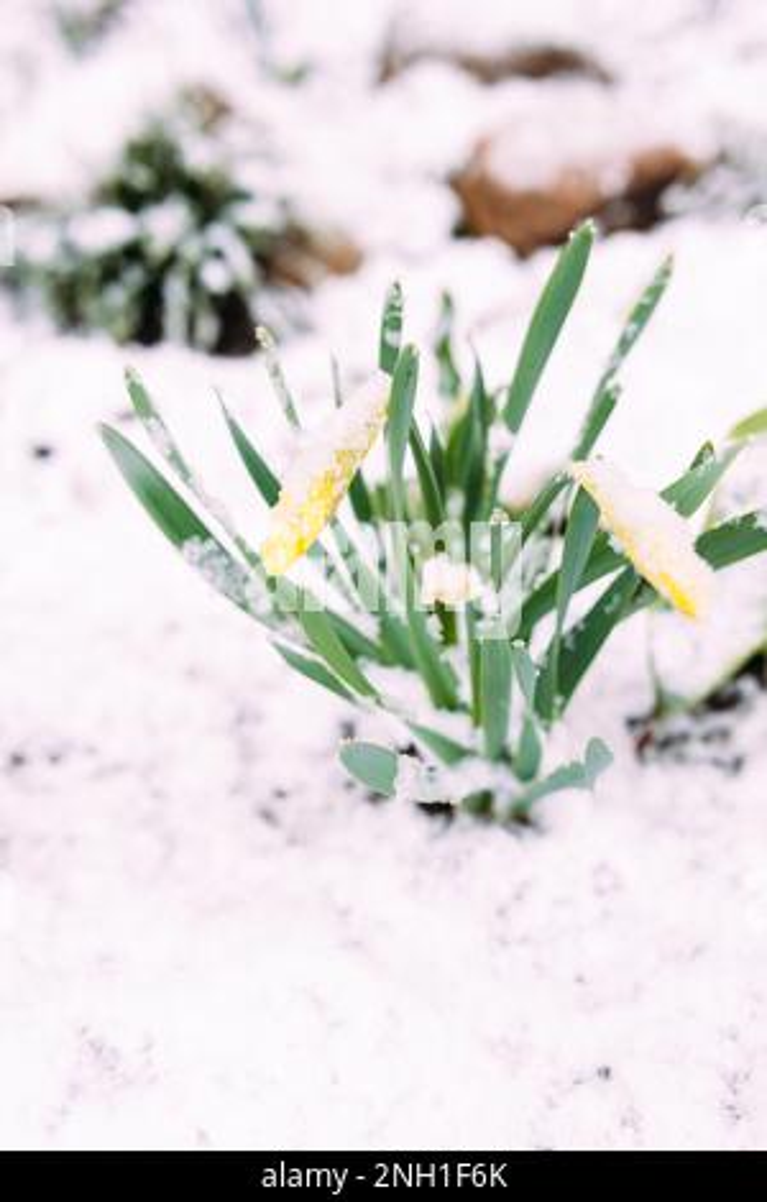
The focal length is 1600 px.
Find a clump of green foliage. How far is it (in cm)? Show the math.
Pixel: (159, 246)
Endpoints: (14, 274), (292, 223)
Apparent size = √((292 - 14)² + (274 - 223)²) = 283 px
Actual size ≈ 18.7 cm
Depth = focal length · actual size / apparent size = 1600 · 18.7 / 283 = 105.7 cm
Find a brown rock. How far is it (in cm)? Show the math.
Pixel: (568, 177)
Endpoints: (458, 193), (701, 162)
Apparent size = √((701 - 458)² + (193 - 162)²) = 245 px
Actual size ≈ 16.3 cm
Depth = focal length · actual size / apparent size = 1600 · 16.3 / 245 = 106.4 cm
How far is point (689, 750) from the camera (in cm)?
71.2
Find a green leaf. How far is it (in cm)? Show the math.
Pixel: (566, 592)
Endpoints: (543, 717), (586, 494)
Apparent size = √((586 - 543)² + (717 - 494)²) = 227 px
Actual size ≈ 8.3 cm
Depth = focal length · actual size / apparent size = 1600 · 8.3 / 227 = 58.5 cm
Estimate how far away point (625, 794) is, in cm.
69.6
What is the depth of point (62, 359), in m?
1.017
